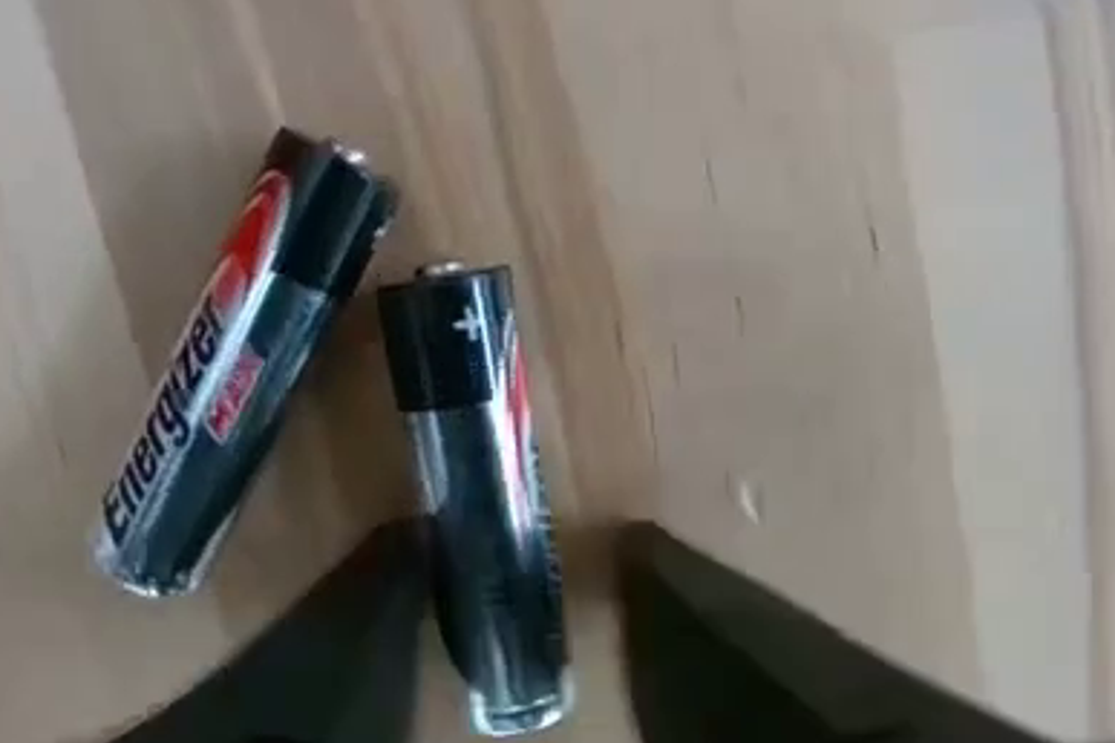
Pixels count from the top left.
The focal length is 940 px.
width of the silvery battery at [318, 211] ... 1.1 cm.
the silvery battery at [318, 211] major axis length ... 4.6 cm.
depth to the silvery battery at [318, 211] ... 8.3 cm.
